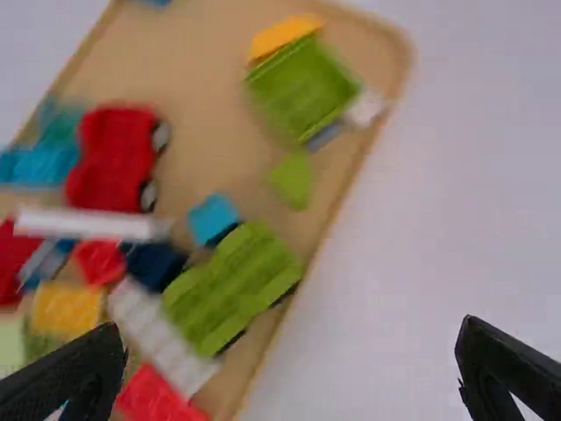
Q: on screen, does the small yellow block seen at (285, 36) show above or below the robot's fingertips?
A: The small yellow block seen at (285, 36) appears above the robot's fingertips in the camera image.
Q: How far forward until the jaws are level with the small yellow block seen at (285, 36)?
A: 23.0 cm ahead.
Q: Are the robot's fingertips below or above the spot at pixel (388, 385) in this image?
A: The robot's fingertips appear above the spot at pixel (388, 385) in the image.
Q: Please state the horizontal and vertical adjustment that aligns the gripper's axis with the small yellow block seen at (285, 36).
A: You'd move 0.3 cm to the left and 8.0 cm up.
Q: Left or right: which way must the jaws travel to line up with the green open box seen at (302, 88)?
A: Hmm, right.
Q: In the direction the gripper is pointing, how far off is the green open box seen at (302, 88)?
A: I'd say 20.7 cm.
